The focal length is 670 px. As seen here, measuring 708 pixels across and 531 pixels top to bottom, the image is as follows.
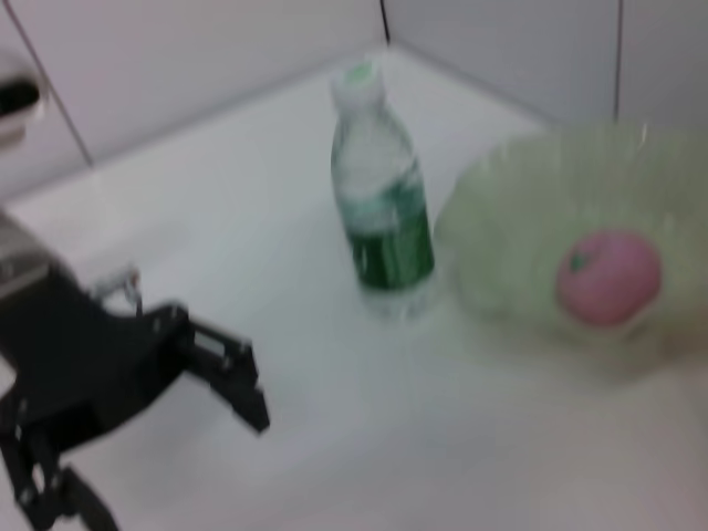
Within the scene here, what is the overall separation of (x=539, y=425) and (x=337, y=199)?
19.0 centimetres

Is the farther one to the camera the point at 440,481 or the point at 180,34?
the point at 180,34

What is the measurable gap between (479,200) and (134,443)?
0.993ft

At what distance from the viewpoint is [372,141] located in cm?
41.1

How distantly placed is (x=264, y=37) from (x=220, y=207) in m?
0.27

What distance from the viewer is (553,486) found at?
1.214 ft

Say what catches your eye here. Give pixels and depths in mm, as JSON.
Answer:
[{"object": "bottle", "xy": [381, 210], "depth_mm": 429}]

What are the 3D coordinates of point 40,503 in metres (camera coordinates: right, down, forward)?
(-0.155, 0.115, 0.327)

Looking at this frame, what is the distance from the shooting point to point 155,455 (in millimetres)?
446

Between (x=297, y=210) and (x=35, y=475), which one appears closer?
(x=35, y=475)

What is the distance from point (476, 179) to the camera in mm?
516

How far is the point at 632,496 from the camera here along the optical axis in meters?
0.36

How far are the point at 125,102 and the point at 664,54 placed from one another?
58.1cm

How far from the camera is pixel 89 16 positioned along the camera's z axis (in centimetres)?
72.5

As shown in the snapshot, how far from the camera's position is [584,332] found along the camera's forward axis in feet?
1.34

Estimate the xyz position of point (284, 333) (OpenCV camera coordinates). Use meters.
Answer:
(-0.059, 0.051, 0.509)

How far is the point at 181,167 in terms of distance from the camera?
0.75 metres
